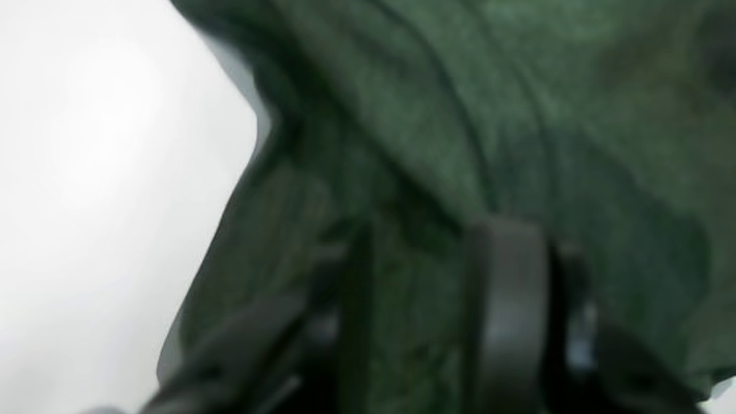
[request] Let me know the depth of the T-shirt at (495, 64).
[reply] 21.2 centimetres
[request] In this picture, how far from the camera is the spot at pixel (51, 174)?
[reply] 18.2 centimetres
[request] What's the distance to the spot at pixel (572, 78) from the camera position?
[reply] 22.7 centimetres
[request] Is the spot at pixel (574, 69) set back farther from the camera than the spot at pixel (149, 313)? Answer yes or no.
[reply] Yes
[request] How far from the camera would you say the spot at pixel (218, 0) is?
[reply] 20.6 centimetres
[request] Next, the distance between the T-shirt at (495, 64) and the spot at pixel (574, 69).
[reply] 3.3 centimetres
[request] Is the spot at pixel (431, 60) at less than 15 centimetres from the camera? Answer yes or no.
[reply] No
